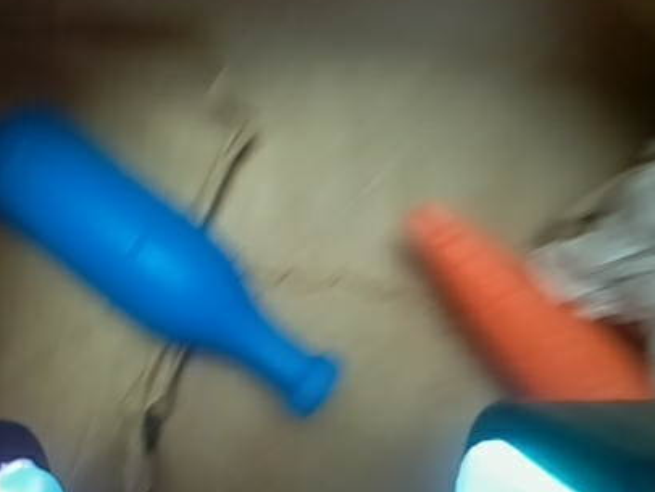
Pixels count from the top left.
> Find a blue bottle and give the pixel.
(142, 262)
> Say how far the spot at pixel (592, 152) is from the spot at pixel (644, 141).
17 mm
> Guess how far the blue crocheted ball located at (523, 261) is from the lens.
not in view
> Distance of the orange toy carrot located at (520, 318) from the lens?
151 mm
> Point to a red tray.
can't see any red tray
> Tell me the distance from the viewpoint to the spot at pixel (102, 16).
164 mm
